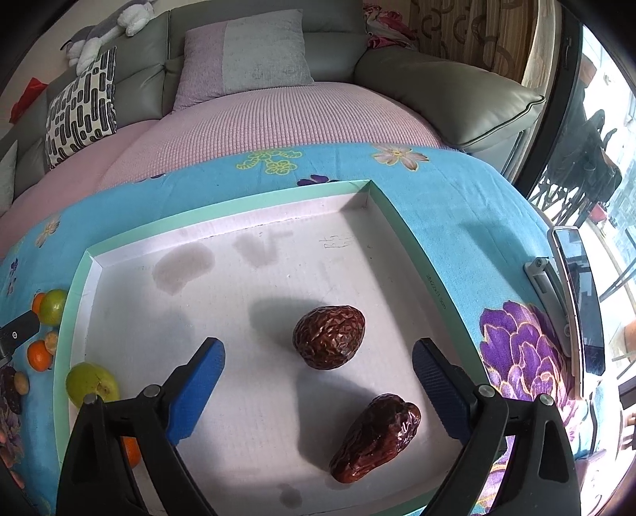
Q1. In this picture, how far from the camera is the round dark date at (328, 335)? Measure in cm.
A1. 11.9 cm

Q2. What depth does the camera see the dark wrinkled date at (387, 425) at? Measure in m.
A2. 0.089 m

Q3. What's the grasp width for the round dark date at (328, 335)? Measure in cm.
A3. 3.8 cm

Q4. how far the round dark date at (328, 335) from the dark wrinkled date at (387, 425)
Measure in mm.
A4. 53 mm

